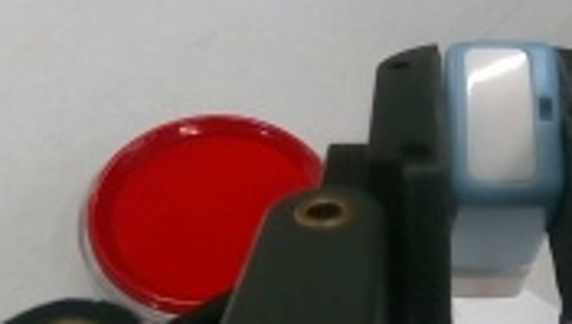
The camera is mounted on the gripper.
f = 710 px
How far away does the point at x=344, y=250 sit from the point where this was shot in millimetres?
73 millimetres

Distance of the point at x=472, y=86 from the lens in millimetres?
102 millimetres

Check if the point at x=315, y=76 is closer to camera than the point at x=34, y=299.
no

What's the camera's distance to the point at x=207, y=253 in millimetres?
222 millimetres

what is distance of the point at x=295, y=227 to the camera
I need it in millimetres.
78 millimetres

